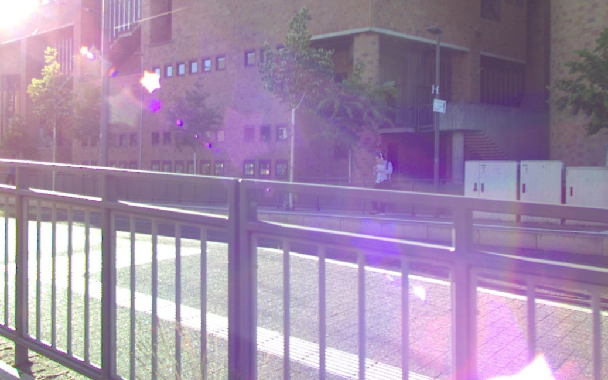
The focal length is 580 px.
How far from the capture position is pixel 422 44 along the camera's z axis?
32.9 m

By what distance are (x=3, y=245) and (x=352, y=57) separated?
89.7 feet

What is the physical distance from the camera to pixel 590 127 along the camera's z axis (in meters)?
27.3

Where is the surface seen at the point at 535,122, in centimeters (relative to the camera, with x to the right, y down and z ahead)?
(1360, -395, 3658)

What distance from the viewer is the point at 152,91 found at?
39.0 meters

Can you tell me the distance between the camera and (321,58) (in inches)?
646

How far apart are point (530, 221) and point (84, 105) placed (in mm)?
38000

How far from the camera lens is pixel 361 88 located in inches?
1070

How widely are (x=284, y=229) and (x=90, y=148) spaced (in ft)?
93.6

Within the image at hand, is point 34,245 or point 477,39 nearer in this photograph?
point 34,245

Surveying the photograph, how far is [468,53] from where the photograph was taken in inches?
1394

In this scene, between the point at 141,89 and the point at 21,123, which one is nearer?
the point at 141,89

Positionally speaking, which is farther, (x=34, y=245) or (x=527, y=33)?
(x=527, y=33)

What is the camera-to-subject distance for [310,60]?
16.6 meters

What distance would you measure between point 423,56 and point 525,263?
88.1ft

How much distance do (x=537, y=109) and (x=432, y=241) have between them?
3292 centimetres

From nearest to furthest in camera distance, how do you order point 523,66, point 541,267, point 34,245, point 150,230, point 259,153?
point 34,245
point 541,267
point 150,230
point 259,153
point 523,66

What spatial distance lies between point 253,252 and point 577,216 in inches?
289

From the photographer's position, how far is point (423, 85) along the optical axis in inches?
1355

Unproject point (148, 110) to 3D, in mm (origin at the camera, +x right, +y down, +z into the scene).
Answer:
(-10789, -5359, 39278)

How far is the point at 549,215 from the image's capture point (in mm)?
13450

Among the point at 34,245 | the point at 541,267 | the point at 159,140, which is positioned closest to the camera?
the point at 34,245

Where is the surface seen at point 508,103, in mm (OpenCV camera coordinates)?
(13435, -5613, 40461)
